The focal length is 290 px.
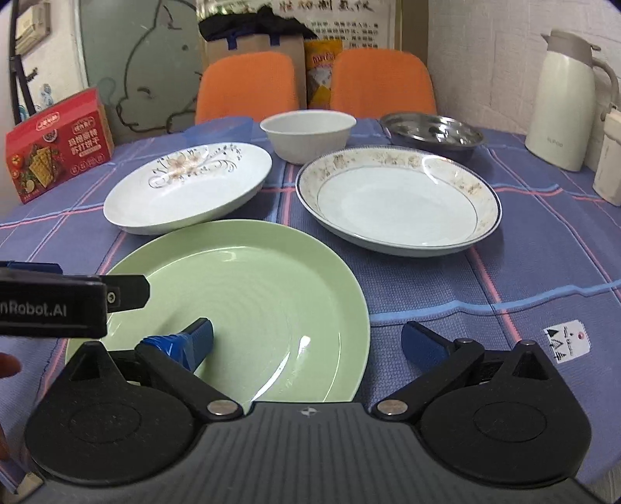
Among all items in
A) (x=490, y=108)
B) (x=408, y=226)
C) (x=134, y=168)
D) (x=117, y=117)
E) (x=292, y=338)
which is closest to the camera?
(x=292, y=338)

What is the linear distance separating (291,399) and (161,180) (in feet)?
0.964

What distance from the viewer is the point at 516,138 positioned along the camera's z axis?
45.6 cm

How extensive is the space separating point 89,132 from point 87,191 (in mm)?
156

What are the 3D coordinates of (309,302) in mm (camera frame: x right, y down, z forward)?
(-1, 29, 170)

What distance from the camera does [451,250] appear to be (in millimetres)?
165

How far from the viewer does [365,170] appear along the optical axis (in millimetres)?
289

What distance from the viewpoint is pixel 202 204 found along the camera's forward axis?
27.2 cm

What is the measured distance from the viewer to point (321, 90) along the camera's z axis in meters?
1.115

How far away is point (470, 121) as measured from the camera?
2.742ft

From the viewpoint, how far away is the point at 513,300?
0.161 metres

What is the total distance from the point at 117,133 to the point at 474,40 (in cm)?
186.7

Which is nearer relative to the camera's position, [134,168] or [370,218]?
[370,218]

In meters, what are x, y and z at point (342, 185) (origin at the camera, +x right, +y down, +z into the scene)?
(0.030, -0.064, 0.270)

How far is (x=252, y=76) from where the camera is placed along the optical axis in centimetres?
79.8

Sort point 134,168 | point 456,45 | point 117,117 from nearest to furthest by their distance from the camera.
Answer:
point 134,168
point 456,45
point 117,117

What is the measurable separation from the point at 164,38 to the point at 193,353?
164.6cm

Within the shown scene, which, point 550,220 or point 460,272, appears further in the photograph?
point 550,220

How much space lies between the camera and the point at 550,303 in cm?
15.2

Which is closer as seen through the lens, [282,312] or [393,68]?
[282,312]

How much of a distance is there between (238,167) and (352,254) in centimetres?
18.1

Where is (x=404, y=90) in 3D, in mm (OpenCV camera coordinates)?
(313, -540, 824)

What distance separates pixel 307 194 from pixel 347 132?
12.1 centimetres
